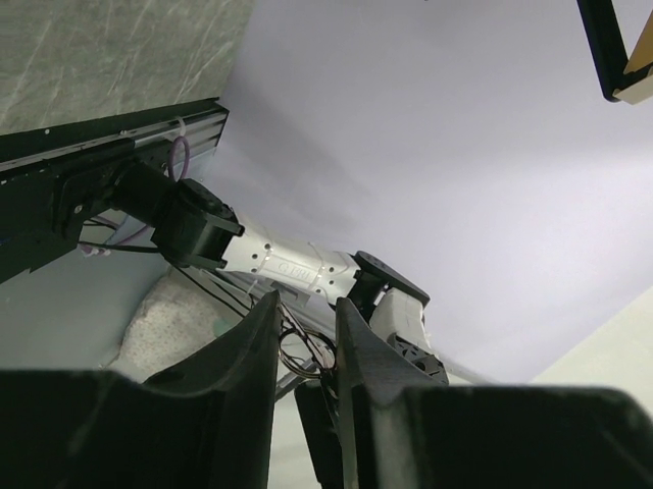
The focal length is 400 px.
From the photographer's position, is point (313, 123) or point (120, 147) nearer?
point (120, 147)

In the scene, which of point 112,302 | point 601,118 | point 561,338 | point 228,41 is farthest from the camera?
point 561,338

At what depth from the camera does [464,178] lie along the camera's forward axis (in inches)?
26.76

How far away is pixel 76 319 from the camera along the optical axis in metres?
0.573

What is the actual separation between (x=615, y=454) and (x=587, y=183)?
2.455 feet

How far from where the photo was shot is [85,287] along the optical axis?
54.7 centimetres

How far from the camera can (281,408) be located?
1078 mm

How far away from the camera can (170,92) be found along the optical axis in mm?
489

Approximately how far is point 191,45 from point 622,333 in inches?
34.67

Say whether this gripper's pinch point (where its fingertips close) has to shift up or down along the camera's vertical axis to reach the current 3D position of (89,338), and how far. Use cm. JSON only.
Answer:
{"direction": "down", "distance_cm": 13.6}

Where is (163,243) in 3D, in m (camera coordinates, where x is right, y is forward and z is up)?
(-0.175, 0.432, 0.003)

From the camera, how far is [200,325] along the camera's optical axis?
2.752ft

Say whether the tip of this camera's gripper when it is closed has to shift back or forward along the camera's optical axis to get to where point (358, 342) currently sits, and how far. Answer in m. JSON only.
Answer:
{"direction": "back", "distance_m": 0.052}

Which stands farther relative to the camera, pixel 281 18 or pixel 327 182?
pixel 327 182

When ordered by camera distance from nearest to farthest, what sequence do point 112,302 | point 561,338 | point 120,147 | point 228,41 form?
point 120,147 → point 228,41 → point 112,302 → point 561,338

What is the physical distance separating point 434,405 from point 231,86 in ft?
2.396

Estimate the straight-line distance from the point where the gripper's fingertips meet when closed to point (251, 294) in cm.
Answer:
68.6

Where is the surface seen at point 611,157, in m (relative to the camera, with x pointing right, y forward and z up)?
(0.453, 0.624, 0.142)

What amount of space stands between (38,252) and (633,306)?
0.921 m

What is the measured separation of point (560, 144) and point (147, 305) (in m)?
0.808

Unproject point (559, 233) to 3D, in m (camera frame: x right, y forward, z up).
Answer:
(0.409, 0.692, 0.023)

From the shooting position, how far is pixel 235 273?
81.5cm

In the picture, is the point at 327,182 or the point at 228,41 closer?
the point at 228,41

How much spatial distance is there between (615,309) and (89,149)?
877 millimetres

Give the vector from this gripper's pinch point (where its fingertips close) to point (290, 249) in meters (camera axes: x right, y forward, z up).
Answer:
(-0.037, 0.346, 0.015)

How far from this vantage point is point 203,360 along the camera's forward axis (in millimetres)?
81

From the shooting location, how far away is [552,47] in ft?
1.890
